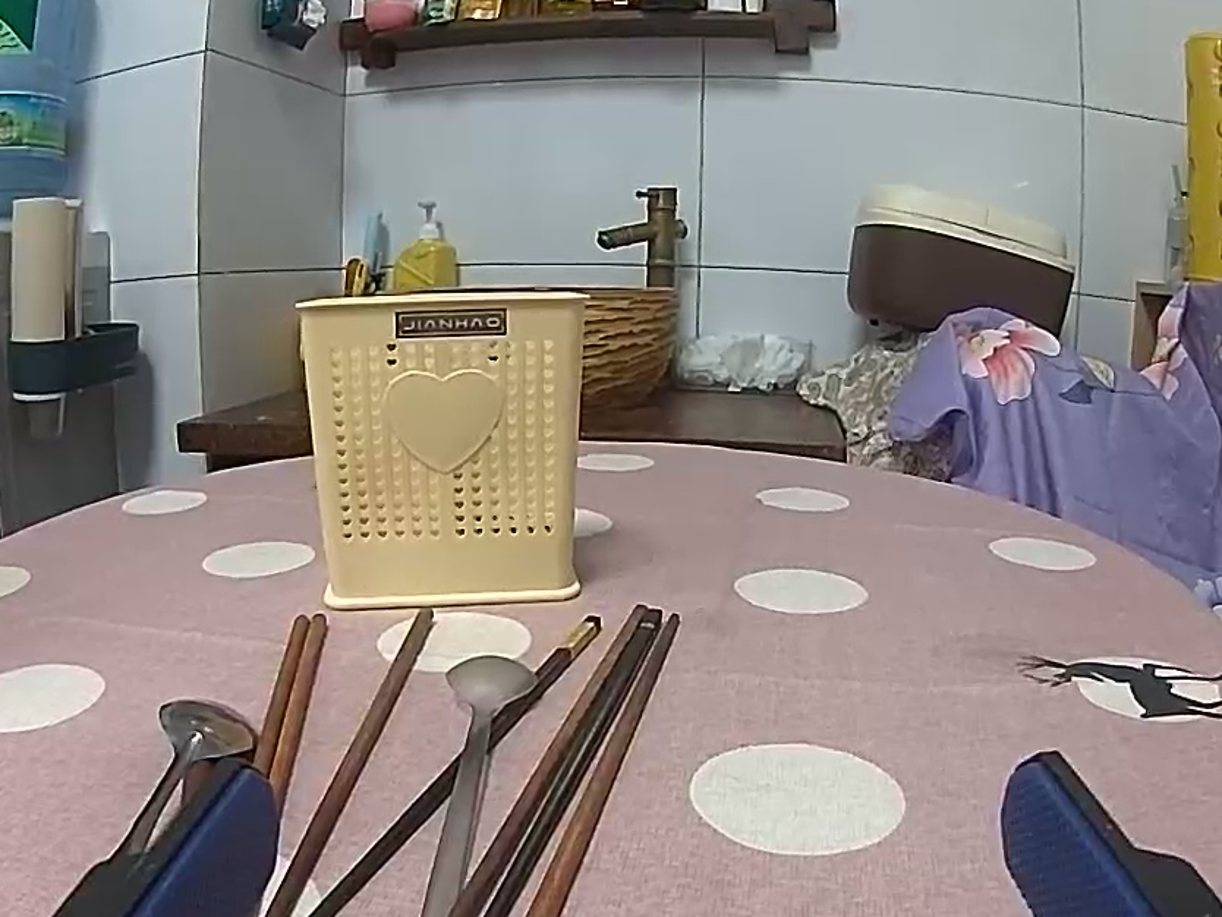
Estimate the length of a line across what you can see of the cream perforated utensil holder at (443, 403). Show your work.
Actual span ≈ 12.9 cm
Edge pixels: (313, 451), (575, 444)
Span in pixels = √((575 - 313)² + (451 - 444)²) = 262 px
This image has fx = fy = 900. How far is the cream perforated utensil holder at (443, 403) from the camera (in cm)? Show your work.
Distance = focal length × actual span / span in pixels = 900 × 12.9 / 262 = 44.3 cm
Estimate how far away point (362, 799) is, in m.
0.277
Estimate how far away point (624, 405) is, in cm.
107.1
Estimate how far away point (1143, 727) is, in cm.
31.3
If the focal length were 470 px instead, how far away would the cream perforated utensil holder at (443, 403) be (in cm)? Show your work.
Distance = focal length × actual span / span in pixels = 470 × 12.9 / 262 = 23.1 cm
